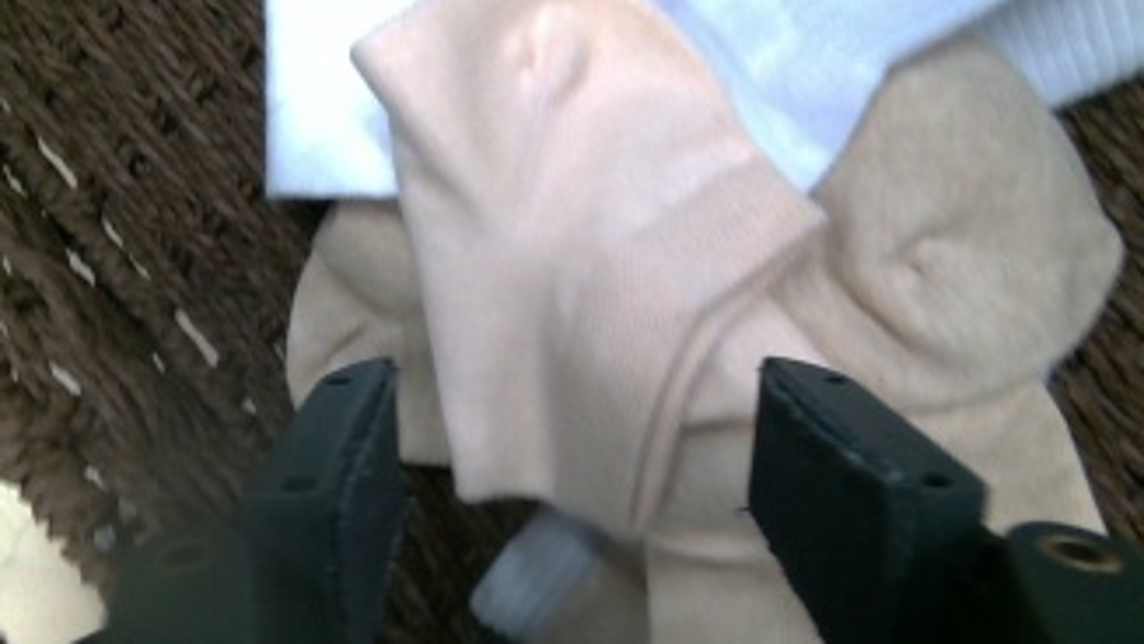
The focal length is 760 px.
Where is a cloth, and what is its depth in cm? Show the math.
Pixel: (928, 292)
Endpoints: (446, 423), (1116, 273)
Apparent size = √((1116 - 446)² + (423 - 273)²) = 687 px
True size ≈ 12.0 cm
Depth = focal length · true size / apparent size = 760 · 12.0 / 687 = 13.3 cm
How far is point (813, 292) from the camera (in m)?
0.138
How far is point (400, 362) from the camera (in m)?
0.162
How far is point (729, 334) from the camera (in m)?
0.124
